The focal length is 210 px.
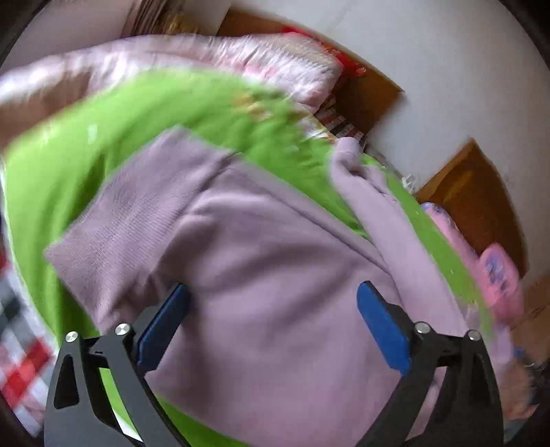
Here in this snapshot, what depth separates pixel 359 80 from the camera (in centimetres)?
110.2

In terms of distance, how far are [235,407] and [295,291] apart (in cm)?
8.0

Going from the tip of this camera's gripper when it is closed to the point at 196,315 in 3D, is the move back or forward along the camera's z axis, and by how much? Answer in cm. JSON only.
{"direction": "back", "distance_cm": 3.0}

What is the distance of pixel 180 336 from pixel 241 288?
0.144ft

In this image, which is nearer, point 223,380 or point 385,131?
point 223,380

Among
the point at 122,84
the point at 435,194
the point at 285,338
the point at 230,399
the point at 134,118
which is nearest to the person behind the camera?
the point at 230,399

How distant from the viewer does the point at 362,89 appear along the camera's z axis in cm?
113.0

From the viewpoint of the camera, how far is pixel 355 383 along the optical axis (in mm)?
106

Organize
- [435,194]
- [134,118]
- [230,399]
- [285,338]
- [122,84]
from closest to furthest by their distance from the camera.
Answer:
1. [230,399]
2. [285,338]
3. [134,118]
4. [122,84]
5. [435,194]

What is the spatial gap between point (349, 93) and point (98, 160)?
60.30 inches

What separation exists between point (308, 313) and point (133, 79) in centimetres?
32.2

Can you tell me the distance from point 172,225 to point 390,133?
1604mm

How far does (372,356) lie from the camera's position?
12.1 centimetres

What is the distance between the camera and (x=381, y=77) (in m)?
1.019

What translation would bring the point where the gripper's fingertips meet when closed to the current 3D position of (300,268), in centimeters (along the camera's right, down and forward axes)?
(1.8, -0.8, 0.5)

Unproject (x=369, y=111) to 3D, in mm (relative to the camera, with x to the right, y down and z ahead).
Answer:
(666, -803, 1214)

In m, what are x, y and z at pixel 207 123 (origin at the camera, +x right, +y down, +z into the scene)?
(-0.058, -0.091, 0.166)

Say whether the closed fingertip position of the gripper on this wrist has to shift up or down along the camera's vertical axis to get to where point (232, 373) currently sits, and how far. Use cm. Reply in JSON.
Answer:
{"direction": "down", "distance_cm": 4.2}

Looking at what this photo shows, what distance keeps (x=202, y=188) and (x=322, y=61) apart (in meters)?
1.136

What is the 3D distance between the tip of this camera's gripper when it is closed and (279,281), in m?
0.007

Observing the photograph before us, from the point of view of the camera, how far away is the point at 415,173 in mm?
1329

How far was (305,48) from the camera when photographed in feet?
2.776

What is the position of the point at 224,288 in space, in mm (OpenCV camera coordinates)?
(-27, 34, 112)

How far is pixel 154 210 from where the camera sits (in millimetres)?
110

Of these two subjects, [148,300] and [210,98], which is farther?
[210,98]

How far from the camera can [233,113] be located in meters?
0.188

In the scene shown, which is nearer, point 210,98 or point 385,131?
point 210,98
